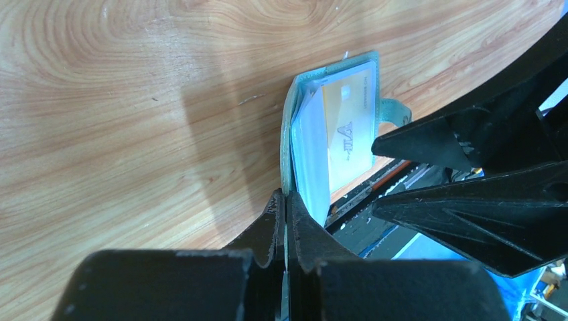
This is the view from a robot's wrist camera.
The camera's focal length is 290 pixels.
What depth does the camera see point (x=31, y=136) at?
114mm.

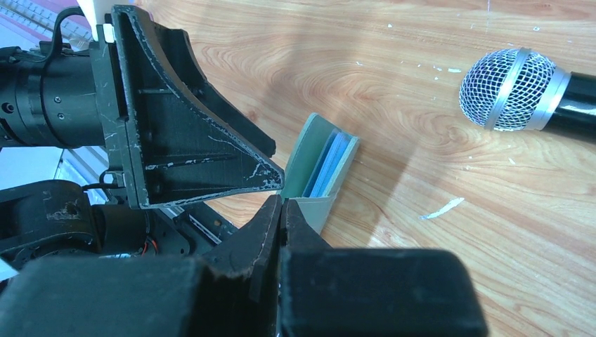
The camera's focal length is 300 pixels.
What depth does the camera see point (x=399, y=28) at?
255mm.

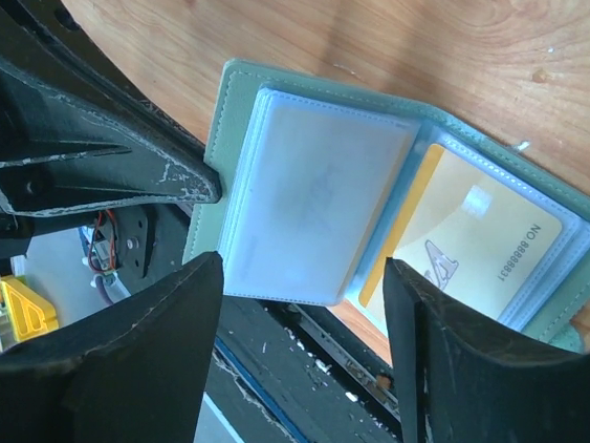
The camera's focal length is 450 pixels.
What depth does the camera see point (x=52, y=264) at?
596mm.

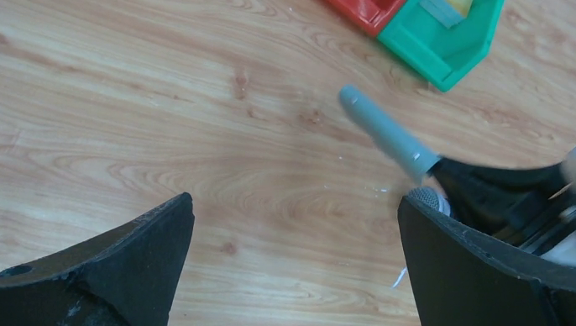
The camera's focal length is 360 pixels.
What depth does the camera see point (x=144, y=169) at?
342mm.

